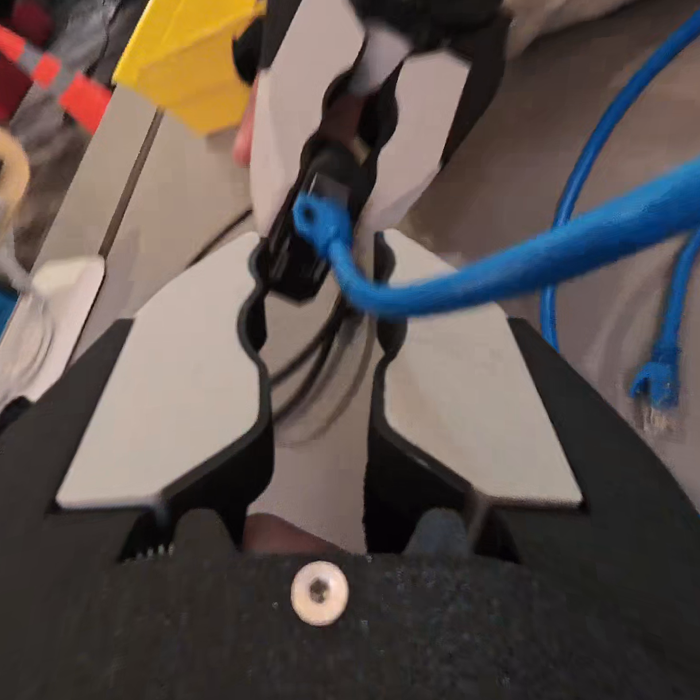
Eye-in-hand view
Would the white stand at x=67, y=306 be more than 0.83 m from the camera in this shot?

Nope.

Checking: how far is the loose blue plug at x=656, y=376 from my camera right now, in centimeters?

Estimated at 20.4 cm.

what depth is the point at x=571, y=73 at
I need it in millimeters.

Somewhere near 270 mm.

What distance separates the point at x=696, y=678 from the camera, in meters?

Depth: 0.055 m.

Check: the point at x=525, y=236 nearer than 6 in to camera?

Nope.

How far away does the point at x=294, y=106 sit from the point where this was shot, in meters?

I'd estimate 0.147 m.

